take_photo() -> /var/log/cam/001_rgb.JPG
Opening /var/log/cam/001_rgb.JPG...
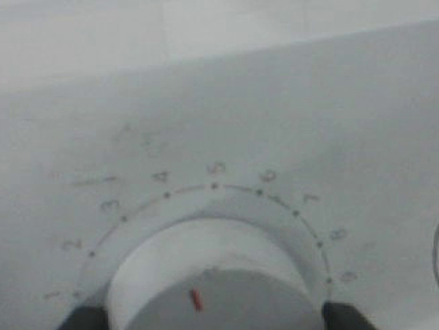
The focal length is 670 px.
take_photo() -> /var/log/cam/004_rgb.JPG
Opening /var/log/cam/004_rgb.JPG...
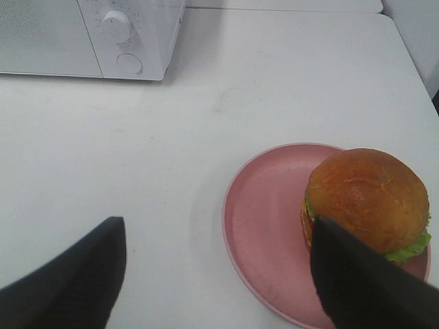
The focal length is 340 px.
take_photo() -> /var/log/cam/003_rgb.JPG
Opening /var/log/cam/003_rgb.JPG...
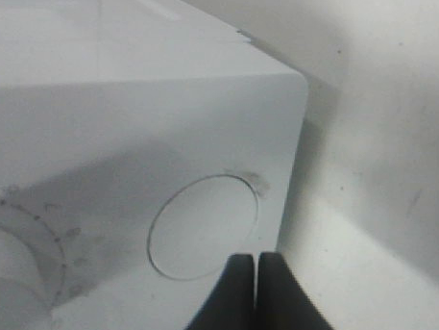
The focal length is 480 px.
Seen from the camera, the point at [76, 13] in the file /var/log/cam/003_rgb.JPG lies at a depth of 6.1 in.
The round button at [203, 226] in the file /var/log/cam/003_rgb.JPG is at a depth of 5.3 in.
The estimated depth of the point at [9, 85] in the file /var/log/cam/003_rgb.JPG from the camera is 3.7 in.
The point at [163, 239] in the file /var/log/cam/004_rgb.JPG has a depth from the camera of 14.5 in.
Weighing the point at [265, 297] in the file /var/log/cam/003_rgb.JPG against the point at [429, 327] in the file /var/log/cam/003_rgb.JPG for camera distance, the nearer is the point at [265, 297] in the file /var/log/cam/003_rgb.JPG.
